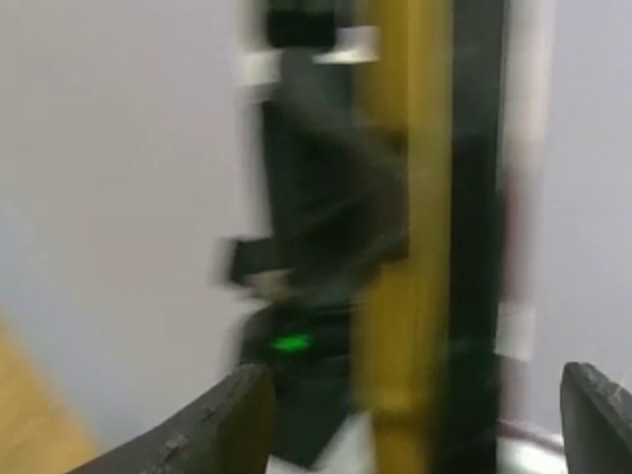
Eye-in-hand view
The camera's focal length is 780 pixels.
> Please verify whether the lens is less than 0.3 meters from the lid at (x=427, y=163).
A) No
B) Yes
B
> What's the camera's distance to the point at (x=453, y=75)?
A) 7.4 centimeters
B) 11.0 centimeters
B
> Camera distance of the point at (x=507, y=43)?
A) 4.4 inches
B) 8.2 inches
A
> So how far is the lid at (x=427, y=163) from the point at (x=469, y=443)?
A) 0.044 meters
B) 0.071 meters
A
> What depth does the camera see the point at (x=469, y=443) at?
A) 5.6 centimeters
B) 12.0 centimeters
B
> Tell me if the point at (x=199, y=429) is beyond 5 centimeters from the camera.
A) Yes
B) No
A
